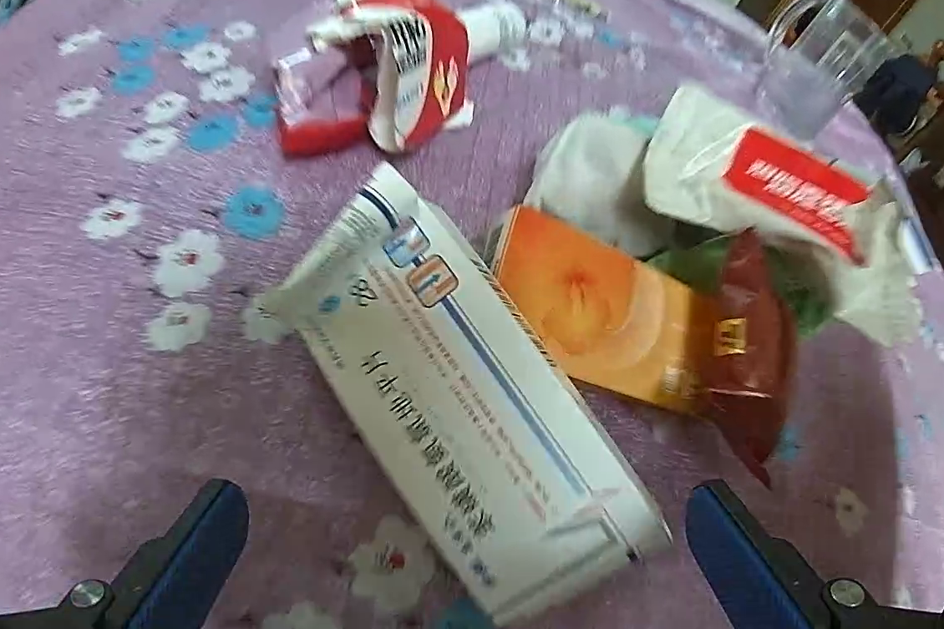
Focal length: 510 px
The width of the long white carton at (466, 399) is 5.4 cm.
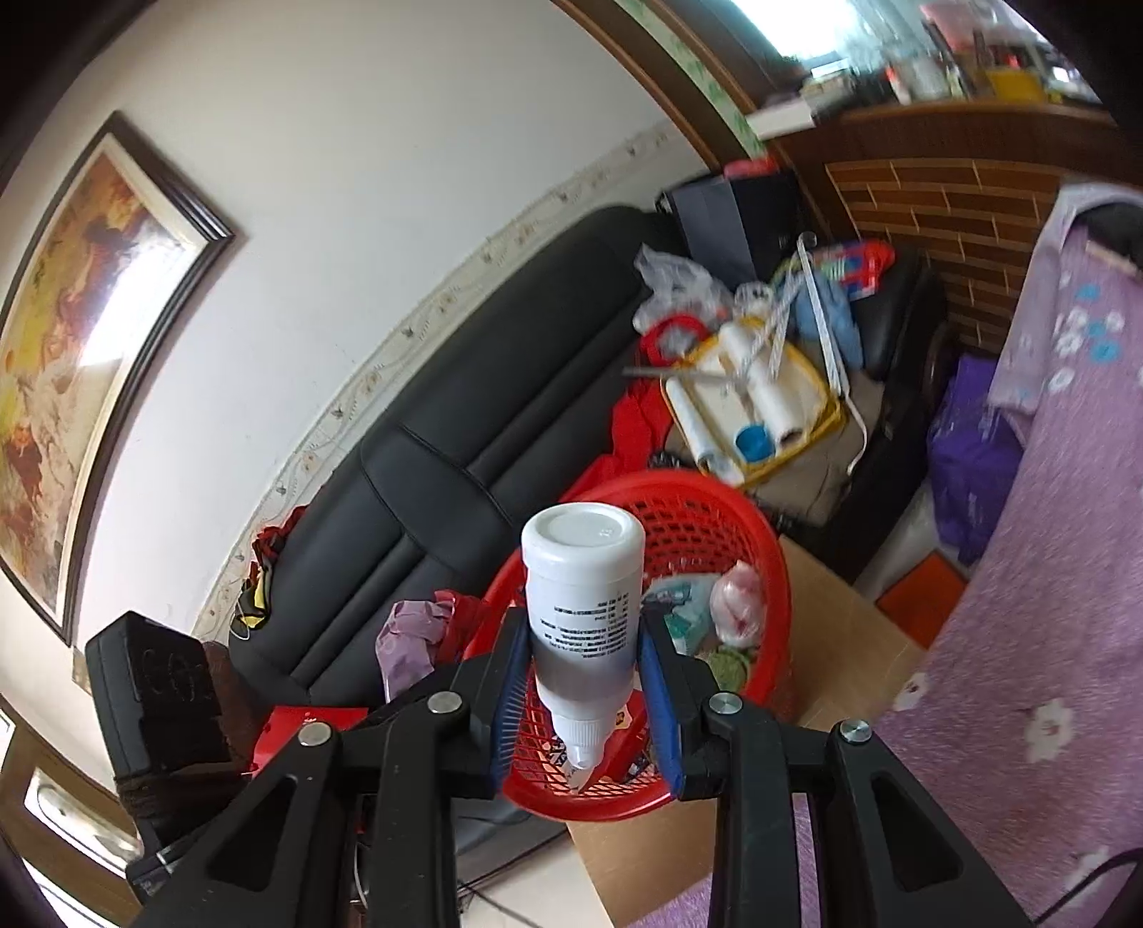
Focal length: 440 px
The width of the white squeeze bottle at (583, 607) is 2.7 cm.
